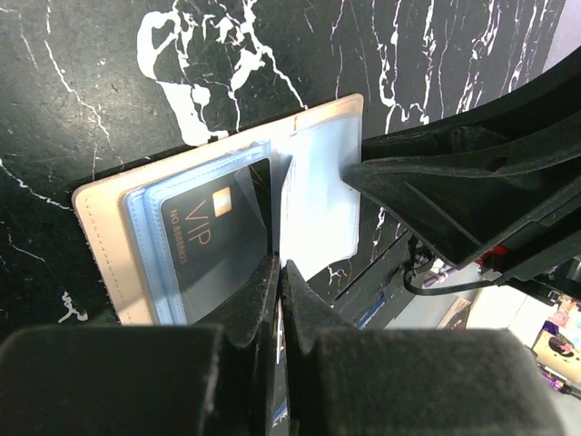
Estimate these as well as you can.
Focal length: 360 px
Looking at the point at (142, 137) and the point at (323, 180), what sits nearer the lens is the point at (142, 137).
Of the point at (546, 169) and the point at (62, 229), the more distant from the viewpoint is the point at (546, 169).
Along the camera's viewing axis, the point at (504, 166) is 5.5 inches out.
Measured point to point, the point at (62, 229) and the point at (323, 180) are 5.0 inches apart.
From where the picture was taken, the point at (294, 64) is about 6.3 inches away.
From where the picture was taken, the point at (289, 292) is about 4.1 inches away.
